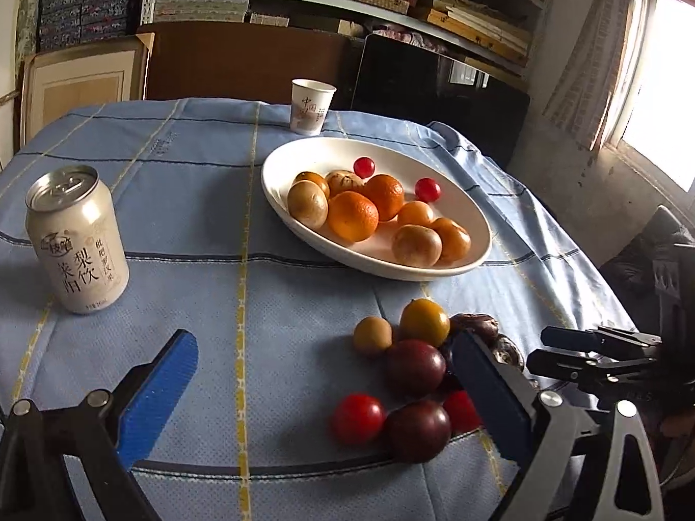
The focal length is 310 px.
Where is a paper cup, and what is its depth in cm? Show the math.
Location: (312, 107)
Edge pixels: (290, 103), (328, 112)
Size in the image = √((328 − 290)² + (112 − 103)²) = 39 px
Real size ≈ 6.2 cm
Depth = focal length × real size / size in the image = 310 × 6.2 / 39 = 49.3 cm
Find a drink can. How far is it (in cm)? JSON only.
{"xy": [77, 242], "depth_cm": 13.9}
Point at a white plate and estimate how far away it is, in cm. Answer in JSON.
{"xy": [464, 212], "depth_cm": 35.5}
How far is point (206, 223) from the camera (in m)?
0.274
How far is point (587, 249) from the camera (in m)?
1.104
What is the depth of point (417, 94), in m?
1.201
